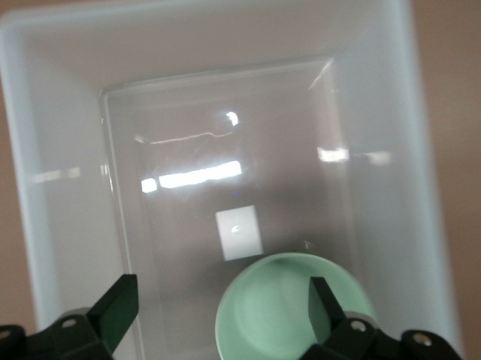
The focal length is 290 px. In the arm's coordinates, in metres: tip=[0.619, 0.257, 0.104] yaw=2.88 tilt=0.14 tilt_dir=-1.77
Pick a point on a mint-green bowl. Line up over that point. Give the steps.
Mint-green bowl: pixel (263, 324)
Where the gripper would land: (233, 256)
Offset right in the picture ≈ 0.027 m
Offset up in the picture ≈ -0.064 m
Picture right, in the arm's axes = (cos(yaw), sin(yaw)) = (cos(2.88), sin(2.88)) = (-0.966, 0.259)
Picture up, in the arm's axes = (-sin(yaw), cos(yaw)) = (-0.259, -0.966)
Move = offset right × picture right + offset up × picture up = 0.027 × (-0.966, 0.259) + (-0.064) × (-0.259, -0.966) = (-0.010, 0.069) m
Target = tip + move = (0.619, 0.257) + (-0.010, 0.069) = (0.609, 0.326) m
Length of the move = √((-0.010)² + 0.069²) = 0.070 m
Lined up before the move (within 0.02 m)? 0.070 ≥ 0.02, so no
